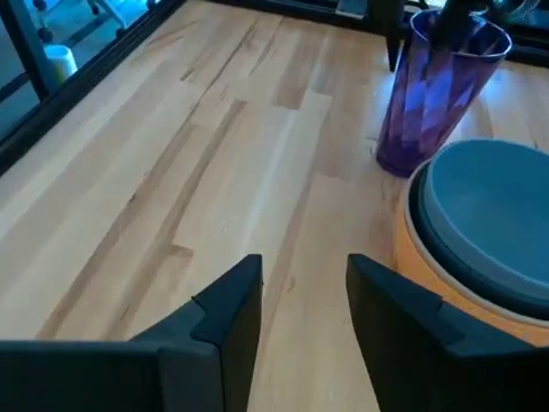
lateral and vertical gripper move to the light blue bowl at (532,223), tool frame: 0.219 m to the right, 0.065 m down
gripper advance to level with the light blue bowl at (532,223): 0.202 m
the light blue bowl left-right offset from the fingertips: 0.219 m to the right
